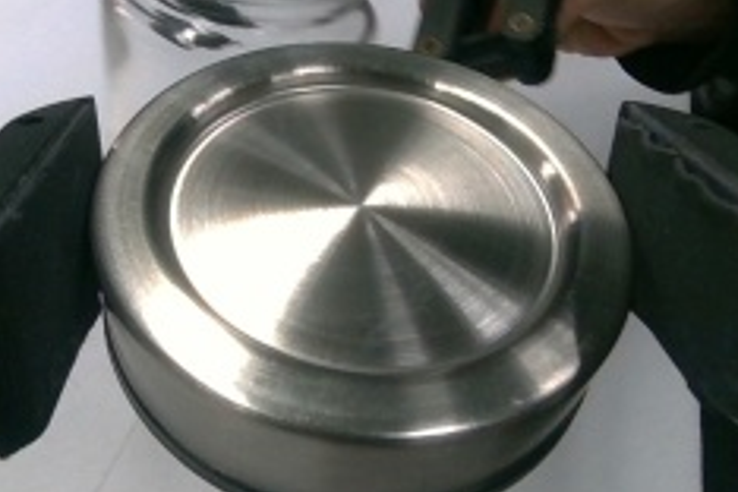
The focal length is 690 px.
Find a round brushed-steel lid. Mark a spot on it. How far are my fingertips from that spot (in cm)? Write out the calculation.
Where the fingertips would meet: at (342, 178), depth ~ 10.8 cm
Round brushed-steel lid: at (361, 234), depth ~ 9.2 cm
Forward = object depth - fingertip depth = 9.2 - 10.8 = -1.6 cm
Right of the fingertips ~ 0.2 cm
Down from the fingertips ~ 0.8 cm
Distance = sqrt(forward**2 + right**2 + down**2) = sqrt((-1.6)**2 + 0.2**2 + 0.8**2) = 1.8 cm
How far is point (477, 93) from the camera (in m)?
0.11
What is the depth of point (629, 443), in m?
0.26
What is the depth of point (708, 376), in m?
0.08
